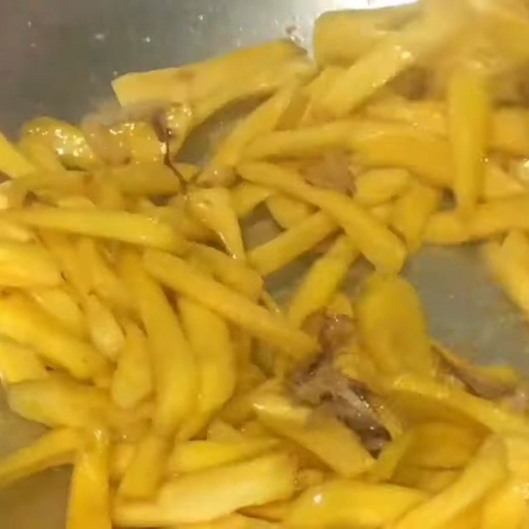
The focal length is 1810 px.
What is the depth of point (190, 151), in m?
0.459
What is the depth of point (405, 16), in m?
0.455
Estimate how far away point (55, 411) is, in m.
0.392
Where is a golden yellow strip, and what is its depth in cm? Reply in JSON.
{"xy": [201, 75], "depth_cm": 45.8}
